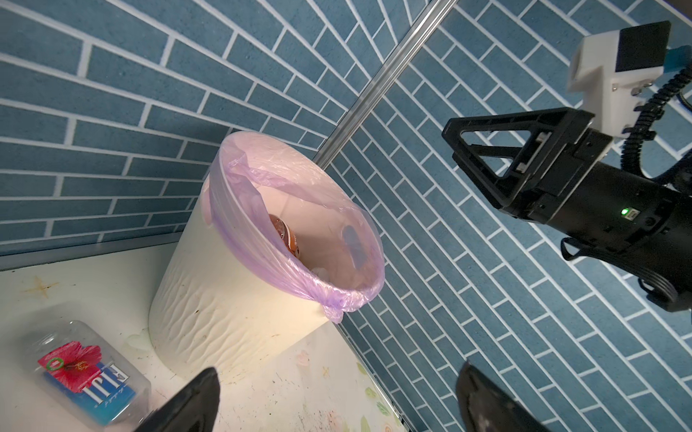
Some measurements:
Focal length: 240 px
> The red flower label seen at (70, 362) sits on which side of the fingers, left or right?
left
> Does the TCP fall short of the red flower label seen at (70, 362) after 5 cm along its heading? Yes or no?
Yes.
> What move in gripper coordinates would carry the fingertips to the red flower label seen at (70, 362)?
29.3 cm to the left; 14.8 cm down; 12.3 cm forward.
